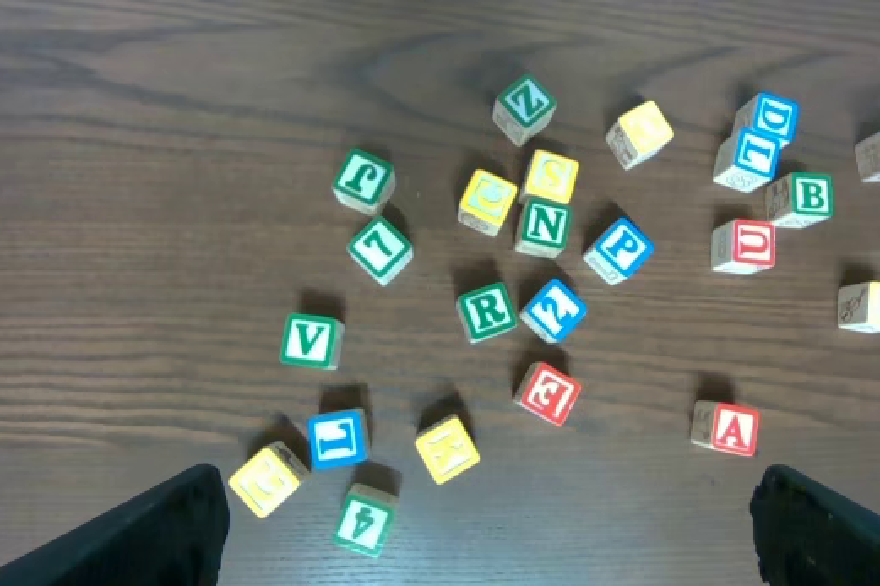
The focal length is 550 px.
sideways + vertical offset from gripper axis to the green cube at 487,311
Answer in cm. In the gripper's frame, pointing the fingers straight at the green cube at 487,311 calls for a shift of 0.1 cm to the right and 8.3 cm down.
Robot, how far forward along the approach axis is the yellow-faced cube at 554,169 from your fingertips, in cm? The yellow-faced cube at 554,169 is 29.1 cm ahead.
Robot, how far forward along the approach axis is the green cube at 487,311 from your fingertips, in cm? The green cube at 487,311 is 23.5 cm ahead.
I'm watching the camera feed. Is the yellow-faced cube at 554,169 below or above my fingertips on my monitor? The yellow-faced cube at 554,169 appears above the fingertips in the shot.
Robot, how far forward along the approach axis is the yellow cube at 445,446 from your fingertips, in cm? The yellow cube at 445,446 is 18.8 cm ahead.
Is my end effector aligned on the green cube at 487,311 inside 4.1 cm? No.
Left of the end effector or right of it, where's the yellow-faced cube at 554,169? Right, I think.
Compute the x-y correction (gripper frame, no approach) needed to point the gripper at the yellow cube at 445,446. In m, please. It's 0.024 m to the left and 0.150 m down in the gripper's frame.
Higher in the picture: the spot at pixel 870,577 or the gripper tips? The gripper tips are higher in the picture.
